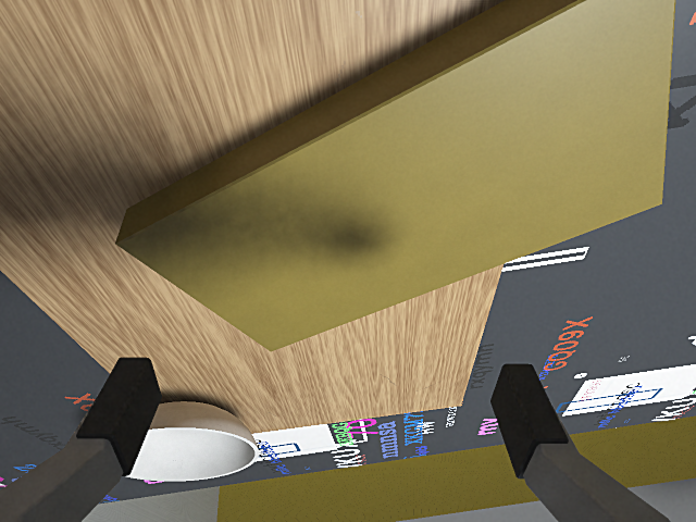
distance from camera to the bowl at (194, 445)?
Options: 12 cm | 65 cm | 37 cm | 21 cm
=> 37 cm
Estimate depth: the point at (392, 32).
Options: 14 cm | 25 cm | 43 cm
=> 14 cm
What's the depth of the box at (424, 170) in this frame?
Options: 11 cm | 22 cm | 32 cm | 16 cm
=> 16 cm
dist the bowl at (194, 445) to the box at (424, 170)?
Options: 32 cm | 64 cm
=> 32 cm
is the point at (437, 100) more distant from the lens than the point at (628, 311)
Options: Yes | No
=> No
